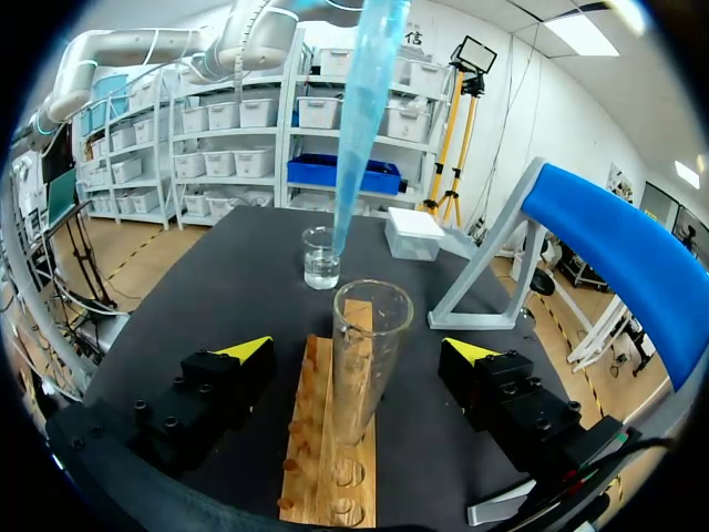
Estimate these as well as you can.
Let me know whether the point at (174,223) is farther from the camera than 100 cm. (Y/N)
Y
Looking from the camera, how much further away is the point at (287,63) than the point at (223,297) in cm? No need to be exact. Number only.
88
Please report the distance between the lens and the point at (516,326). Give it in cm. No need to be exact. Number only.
34
